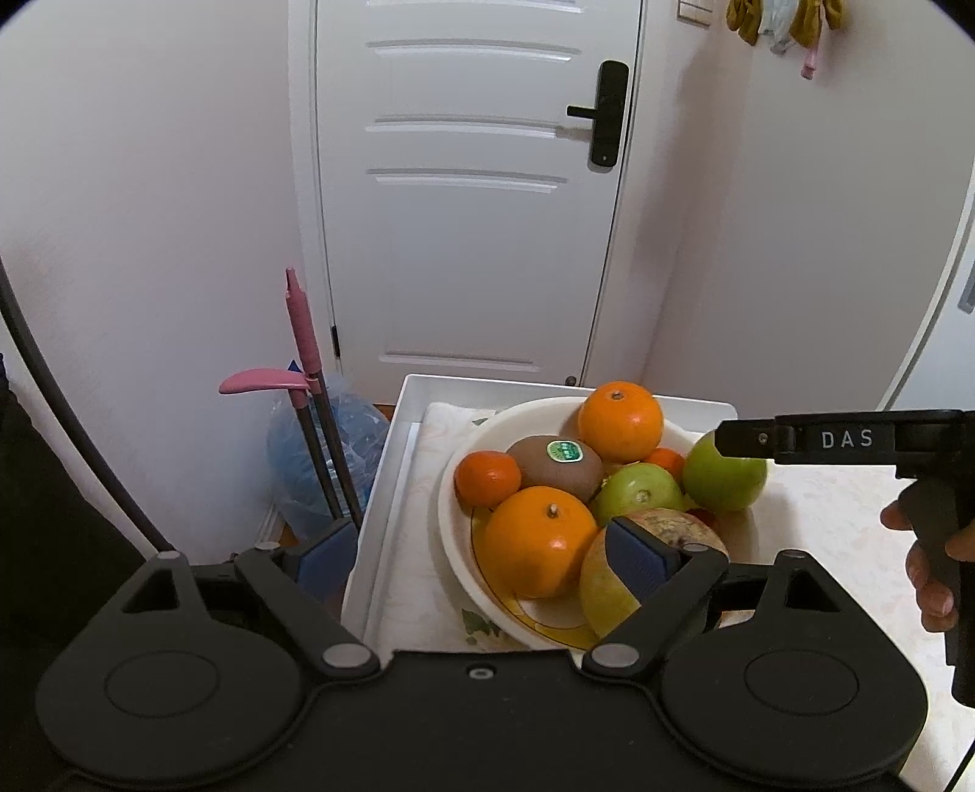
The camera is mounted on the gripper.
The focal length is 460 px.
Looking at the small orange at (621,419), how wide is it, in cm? Looks like 5.3cm.
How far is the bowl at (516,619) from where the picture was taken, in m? It's roughly 0.214m from the lens.
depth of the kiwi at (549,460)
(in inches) 10.4in or so.
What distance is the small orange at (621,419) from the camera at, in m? Looks like 0.271m.
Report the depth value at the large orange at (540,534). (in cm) It's about 21.2cm away.
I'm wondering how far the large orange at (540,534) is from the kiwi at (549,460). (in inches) It's about 2.4in.
